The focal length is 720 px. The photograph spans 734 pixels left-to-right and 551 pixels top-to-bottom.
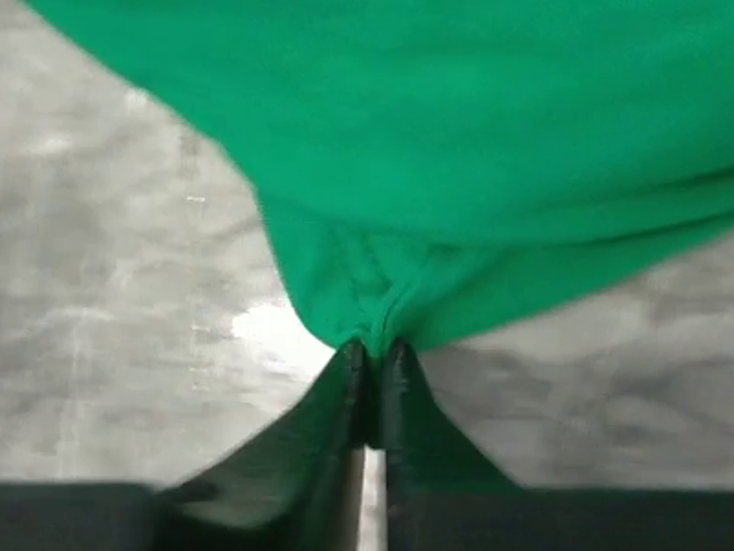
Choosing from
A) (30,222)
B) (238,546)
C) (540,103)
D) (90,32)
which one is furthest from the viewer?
(30,222)

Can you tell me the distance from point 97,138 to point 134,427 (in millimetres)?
71

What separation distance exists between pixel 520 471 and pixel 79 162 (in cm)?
12.3

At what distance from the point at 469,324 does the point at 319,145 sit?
0.047m

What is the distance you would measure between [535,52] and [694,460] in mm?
84

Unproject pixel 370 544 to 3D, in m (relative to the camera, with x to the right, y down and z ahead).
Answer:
(0.000, 0.016, 0.043)

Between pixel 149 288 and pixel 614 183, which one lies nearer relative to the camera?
pixel 614 183

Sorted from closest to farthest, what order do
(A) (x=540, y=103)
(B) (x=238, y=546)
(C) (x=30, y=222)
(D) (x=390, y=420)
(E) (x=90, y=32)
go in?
(B) (x=238, y=546) → (D) (x=390, y=420) → (A) (x=540, y=103) → (E) (x=90, y=32) → (C) (x=30, y=222)

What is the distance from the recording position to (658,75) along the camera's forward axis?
117 millimetres

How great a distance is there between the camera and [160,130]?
0.536ft

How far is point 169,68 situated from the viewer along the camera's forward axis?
0.506ft

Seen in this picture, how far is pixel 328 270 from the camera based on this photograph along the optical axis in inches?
6.03

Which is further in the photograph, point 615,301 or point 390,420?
point 615,301

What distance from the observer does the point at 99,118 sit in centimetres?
16.8

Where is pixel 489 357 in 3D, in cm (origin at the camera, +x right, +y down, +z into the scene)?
(2.5, 1.7, 14.8)

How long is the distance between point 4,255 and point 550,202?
13.7 cm

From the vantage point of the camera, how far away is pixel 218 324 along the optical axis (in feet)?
0.550

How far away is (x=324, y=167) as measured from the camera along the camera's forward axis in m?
0.144

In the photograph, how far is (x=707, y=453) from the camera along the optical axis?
0.136 metres

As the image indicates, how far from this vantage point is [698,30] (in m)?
0.114

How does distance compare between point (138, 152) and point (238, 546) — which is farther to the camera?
point (138, 152)

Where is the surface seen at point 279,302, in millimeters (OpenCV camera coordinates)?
(-19, 6, 161)

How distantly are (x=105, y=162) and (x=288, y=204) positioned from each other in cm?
4.9
